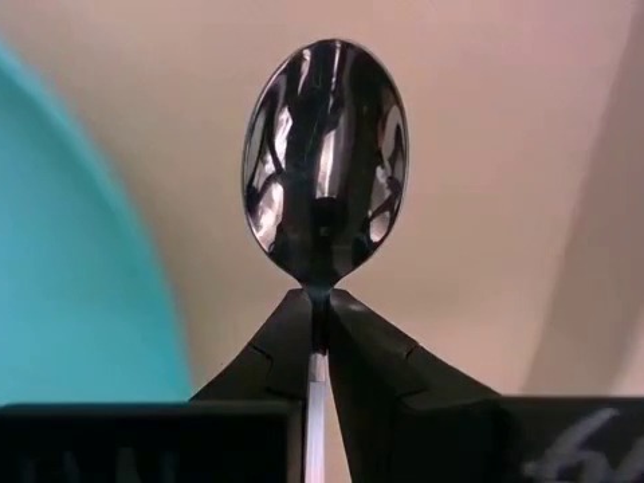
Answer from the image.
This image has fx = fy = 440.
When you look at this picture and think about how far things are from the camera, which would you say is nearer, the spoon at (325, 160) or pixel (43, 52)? spoon at (325, 160)
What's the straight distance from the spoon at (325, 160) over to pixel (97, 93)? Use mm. 80
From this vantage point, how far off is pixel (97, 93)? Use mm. 127
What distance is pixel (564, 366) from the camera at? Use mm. 157
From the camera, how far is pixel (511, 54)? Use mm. 122
